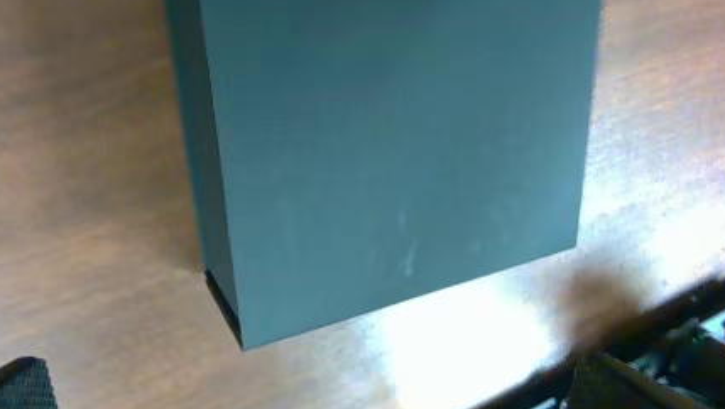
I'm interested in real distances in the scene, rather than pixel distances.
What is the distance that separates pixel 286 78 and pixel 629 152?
13.56 inches

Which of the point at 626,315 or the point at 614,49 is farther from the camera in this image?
the point at 626,315

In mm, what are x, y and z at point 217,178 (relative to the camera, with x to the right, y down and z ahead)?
(-61, -11, 225)

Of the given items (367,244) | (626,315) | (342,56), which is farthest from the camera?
(626,315)

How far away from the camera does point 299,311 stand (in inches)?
9.87

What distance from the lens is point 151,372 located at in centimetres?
31.9

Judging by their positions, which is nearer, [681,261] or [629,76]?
[629,76]

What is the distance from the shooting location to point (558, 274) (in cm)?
46.3

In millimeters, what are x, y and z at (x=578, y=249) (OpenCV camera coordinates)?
(175, 36, 465)

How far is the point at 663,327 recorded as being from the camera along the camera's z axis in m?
0.561

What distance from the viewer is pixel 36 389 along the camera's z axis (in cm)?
8.7

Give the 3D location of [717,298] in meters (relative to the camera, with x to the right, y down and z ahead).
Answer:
(0.361, 0.095, 0.591)

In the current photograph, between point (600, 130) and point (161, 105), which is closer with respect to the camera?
point (161, 105)

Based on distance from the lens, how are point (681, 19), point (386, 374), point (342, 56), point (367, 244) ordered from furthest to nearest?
point (681, 19) → point (386, 374) → point (367, 244) → point (342, 56)

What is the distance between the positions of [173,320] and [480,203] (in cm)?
18.6

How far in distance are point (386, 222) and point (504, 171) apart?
2.77 inches

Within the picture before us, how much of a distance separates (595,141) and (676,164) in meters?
0.109

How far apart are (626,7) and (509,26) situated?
0.200 m

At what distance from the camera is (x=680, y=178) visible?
0.499 metres

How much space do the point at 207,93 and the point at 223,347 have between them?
0.607 feet

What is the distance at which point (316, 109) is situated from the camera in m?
0.223

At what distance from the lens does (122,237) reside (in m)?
0.286

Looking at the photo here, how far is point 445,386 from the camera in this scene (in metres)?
0.443
